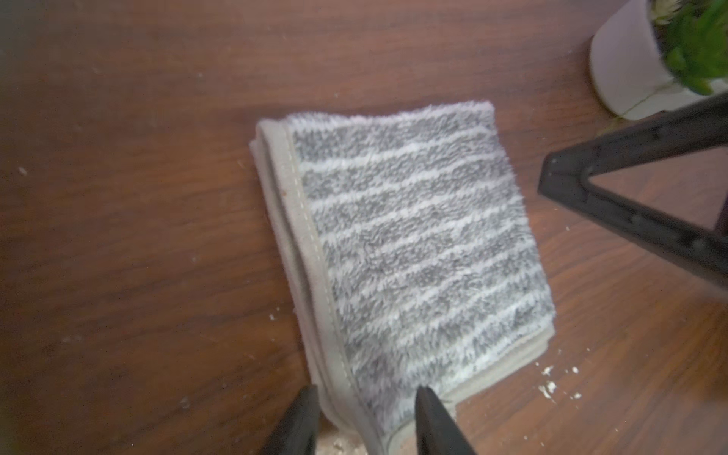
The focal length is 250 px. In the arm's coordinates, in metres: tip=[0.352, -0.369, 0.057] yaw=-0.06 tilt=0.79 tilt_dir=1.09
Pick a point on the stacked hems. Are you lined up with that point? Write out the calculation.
Stacked hems: at (300, 220)
Spot straight below the gripper: (353, 371)
Offset right in the picture ≈ -0.025 m
Offset up in the picture ≈ 0.057 m
Picture right, in the arm's axes = (cos(yaw), sin(yaw)) = (cos(-0.06), sin(-0.06)) = (0.998, -0.060)
Picture up, in the arm's axes = (-sin(yaw), cos(yaw)) = (0.060, 0.998)
Move = offset right × picture right + offset up × picture up = -0.025 × (0.998, -0.060) + 0.057 × (0.060, 0.998) = (-0.022, 0.058) m
Target = tip + move = (0.352, -0.369) + (-0.022, 0.058) = (0.330, -0.311) m
Distance to move = √((-0.022)² + 0.058²) = 0.062 m
Lined up (within 0.02 m)? 0.062 ≥ 0.02, so no
